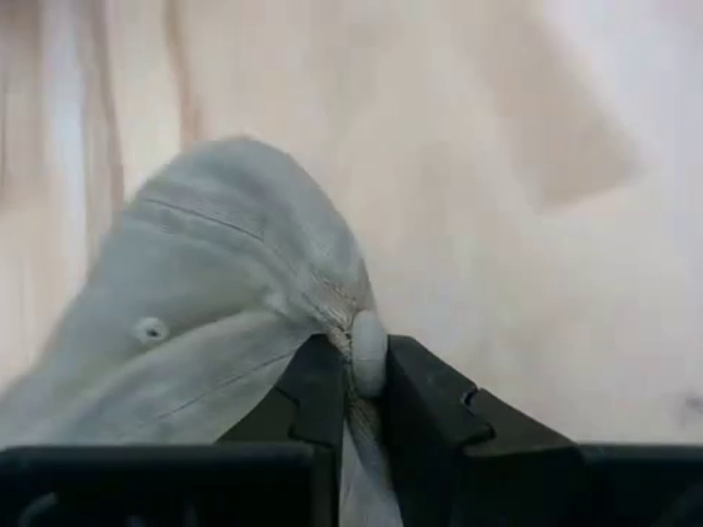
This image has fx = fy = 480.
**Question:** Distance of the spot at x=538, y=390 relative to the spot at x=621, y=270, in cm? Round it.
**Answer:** about 6 centimetres

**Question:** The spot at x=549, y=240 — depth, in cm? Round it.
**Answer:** about 21 centimetres

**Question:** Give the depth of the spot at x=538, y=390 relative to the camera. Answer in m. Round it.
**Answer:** about 0.19 metres

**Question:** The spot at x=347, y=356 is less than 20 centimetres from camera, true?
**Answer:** yes

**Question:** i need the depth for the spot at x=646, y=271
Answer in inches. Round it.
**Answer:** about 8 inches

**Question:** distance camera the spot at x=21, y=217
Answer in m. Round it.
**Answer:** about 0.23 metres

